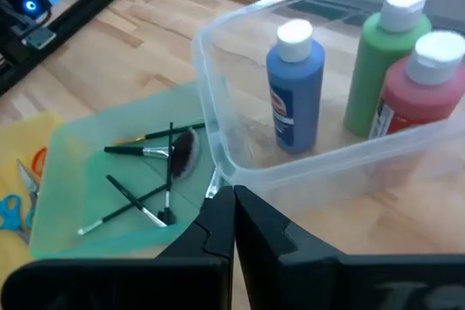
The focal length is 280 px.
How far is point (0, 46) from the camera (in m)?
0.567
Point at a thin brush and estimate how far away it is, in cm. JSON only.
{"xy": [127, 194], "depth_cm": 37.4}
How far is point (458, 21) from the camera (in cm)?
33.4
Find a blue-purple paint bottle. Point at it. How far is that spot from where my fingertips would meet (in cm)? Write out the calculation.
Where the fingertips would meet: at (239, 201), depth ~ 10.9 cm
Blue-purple paint bottle: at (295, 57), depth ~ 23.2 cm
Forward = object depth - fingertip depth = 23.2 - 10.9 = 12.3 cm
Right of the fingertips ~ 5.9 cm
Down from the fingertips ~ -9.8 cm
Total distance = sqrt(forward**2 + right**2 + down**2) = sqrt(12.3**2 + 5.9**2 + (-9.8)**2) = 16.8 cm
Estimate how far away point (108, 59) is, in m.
0.560
